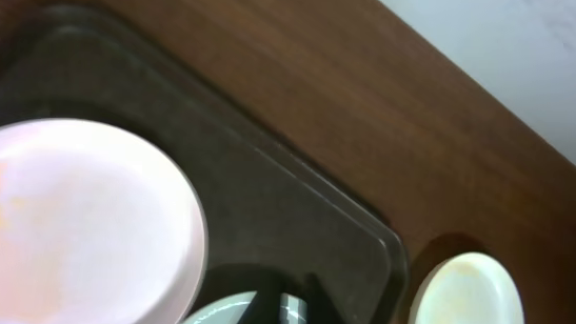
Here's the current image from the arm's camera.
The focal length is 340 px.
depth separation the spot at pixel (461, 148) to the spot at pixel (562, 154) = 3.7 in
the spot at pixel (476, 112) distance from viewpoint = 18.2 in
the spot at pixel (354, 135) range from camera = 14.7 in
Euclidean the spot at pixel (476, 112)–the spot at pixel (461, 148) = 2.5 in
